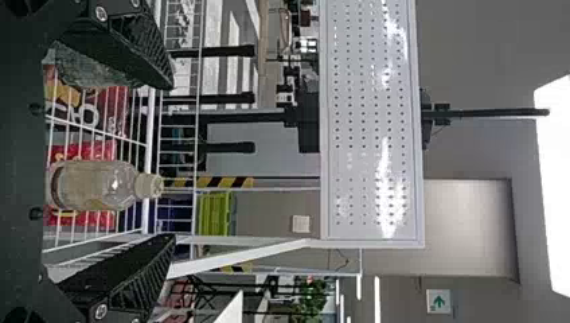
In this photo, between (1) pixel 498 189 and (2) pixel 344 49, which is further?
(1) pixel 498 189

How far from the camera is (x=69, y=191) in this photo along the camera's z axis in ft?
1.102

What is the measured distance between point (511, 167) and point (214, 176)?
2175 mm

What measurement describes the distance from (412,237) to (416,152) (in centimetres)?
15.7

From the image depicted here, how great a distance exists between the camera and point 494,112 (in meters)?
1.413

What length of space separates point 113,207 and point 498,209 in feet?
7.948

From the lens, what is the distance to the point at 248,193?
2.246 meters

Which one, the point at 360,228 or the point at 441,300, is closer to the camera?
the point at 360,228

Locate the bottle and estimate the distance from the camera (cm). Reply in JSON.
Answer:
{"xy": [94, 185], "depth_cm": 33.5}

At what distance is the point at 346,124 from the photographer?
22.03 inches

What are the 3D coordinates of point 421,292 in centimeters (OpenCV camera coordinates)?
(134.8, 135.2, 295.8)

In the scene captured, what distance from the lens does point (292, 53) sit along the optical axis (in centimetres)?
884.0

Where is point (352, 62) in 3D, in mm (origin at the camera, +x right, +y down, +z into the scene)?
(125, -192, 573)

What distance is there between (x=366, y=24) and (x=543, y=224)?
196.5 centimetres

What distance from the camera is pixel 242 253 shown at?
0.410 meters

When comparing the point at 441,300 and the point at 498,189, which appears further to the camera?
the point at 441,300

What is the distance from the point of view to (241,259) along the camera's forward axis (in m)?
0.408

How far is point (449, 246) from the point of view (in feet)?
6.717
